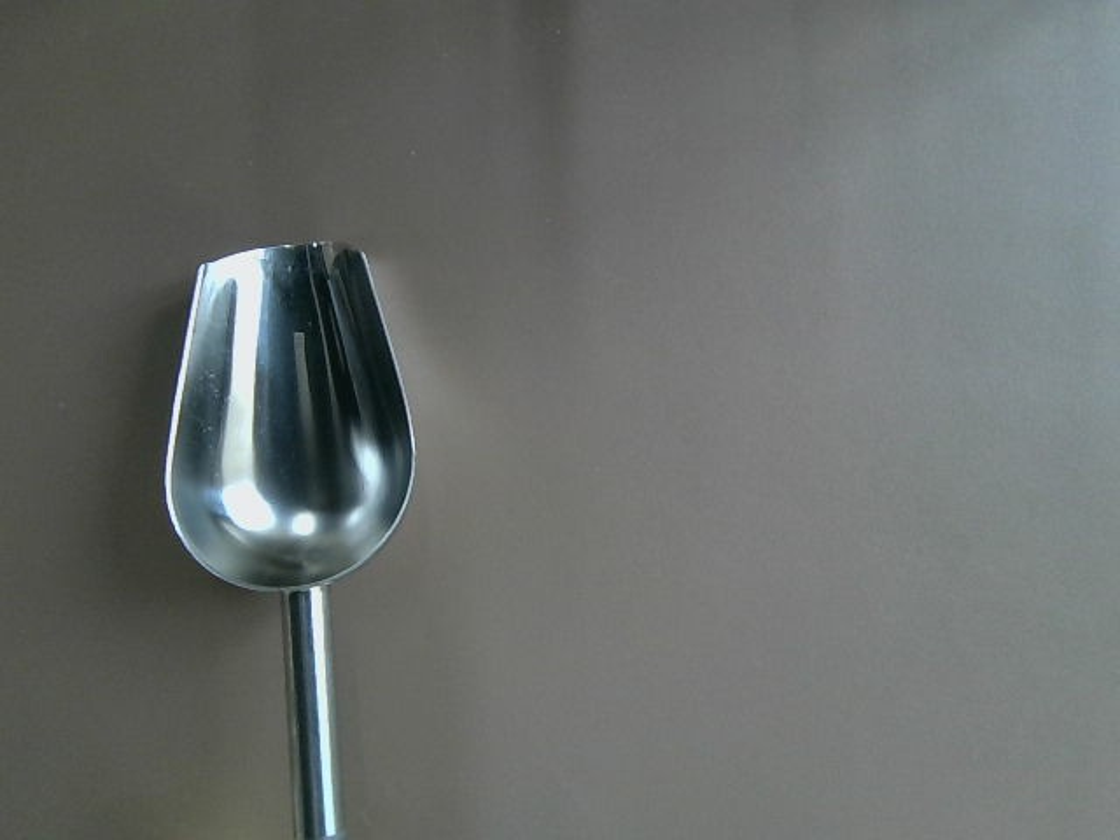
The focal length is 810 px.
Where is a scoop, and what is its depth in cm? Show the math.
Location: (287, 438)
Endpoints: (174, 525), (379, 549)
Size in the image = sqrt((379 - 174)^2 + (549 - 525)^2) = 206 px
Real size: about 7.8 cm
Distance from the camera = focal length * real size / size in the image = 810 * 7.8 / 206 = 30.7 cm
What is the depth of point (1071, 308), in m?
0.357
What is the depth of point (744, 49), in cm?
35.7
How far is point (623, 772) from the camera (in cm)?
35.6
